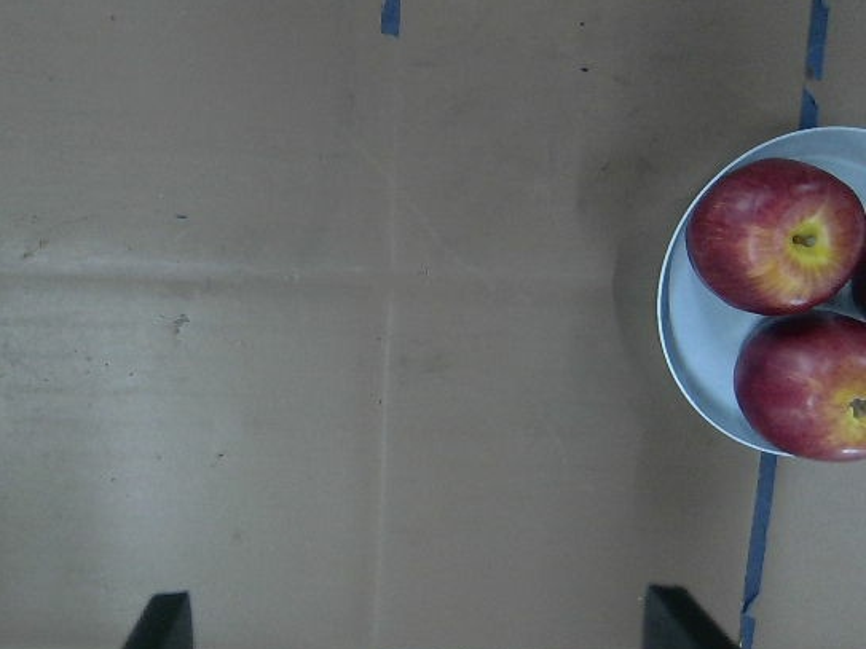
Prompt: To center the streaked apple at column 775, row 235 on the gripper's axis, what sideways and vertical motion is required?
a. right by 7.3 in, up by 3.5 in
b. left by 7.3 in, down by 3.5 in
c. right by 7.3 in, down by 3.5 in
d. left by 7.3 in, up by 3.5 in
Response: a

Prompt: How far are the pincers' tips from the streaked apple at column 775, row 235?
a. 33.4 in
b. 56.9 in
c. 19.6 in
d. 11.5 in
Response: d

